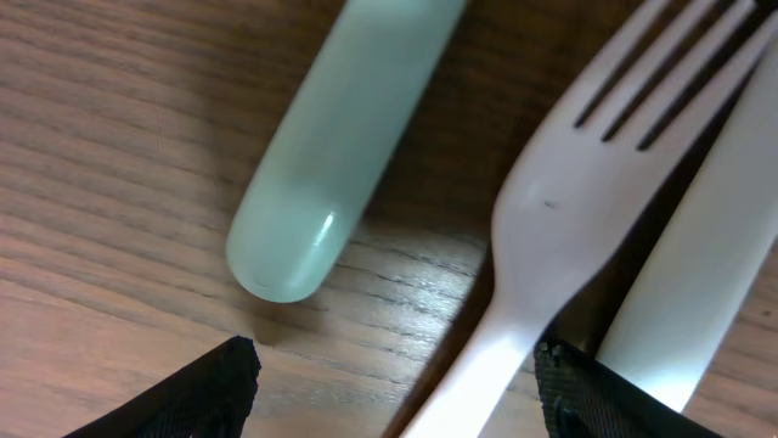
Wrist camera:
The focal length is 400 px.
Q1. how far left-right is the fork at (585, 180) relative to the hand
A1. 3.8 centimetres right

